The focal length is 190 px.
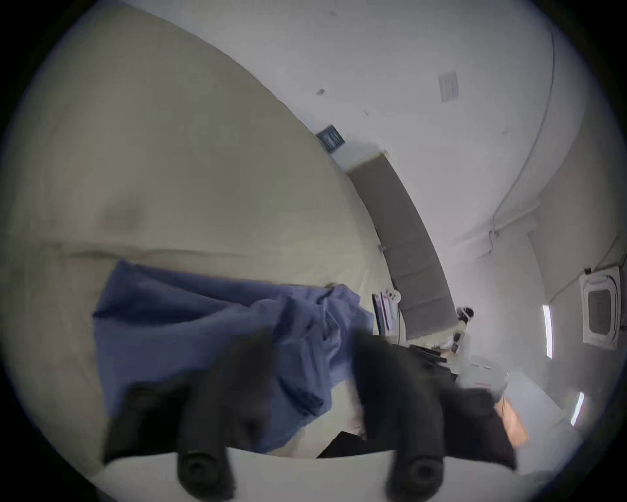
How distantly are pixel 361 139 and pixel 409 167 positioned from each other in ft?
1.956

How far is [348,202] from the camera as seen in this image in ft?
2.621

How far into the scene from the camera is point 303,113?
2.689ft

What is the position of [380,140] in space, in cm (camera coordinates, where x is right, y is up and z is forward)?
(45.8, 76.8, 107.6)

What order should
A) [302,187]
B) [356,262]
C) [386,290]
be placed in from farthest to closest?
[386,290] → [356,262] → [302,187]

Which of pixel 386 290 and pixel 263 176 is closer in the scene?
pixel 263 176

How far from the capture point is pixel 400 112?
86.6 centimetres

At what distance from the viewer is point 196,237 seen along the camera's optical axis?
0.158 meters

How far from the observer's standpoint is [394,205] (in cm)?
98.2

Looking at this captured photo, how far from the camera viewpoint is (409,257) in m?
0.877

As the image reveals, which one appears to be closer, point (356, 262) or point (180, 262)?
point (180, 262)

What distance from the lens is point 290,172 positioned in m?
0.409

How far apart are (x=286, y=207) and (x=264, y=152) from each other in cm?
13.3

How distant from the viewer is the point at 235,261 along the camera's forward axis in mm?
192

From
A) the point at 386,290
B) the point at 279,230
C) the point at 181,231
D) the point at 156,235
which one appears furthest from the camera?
the point at 386,290

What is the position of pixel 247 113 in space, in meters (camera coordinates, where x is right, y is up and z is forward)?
(-0.155, 0.324, 0.337)

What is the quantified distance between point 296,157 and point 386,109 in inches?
33.29

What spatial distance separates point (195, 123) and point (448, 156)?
75.07 inches

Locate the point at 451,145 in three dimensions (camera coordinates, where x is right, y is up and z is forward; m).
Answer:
(1.190, 0.921, 1.132)

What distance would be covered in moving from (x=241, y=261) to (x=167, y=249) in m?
0.085

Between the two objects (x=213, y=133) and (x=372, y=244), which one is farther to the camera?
(x=372, y=244)

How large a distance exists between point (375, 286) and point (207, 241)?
2.029ft

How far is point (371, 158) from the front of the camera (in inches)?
45.00
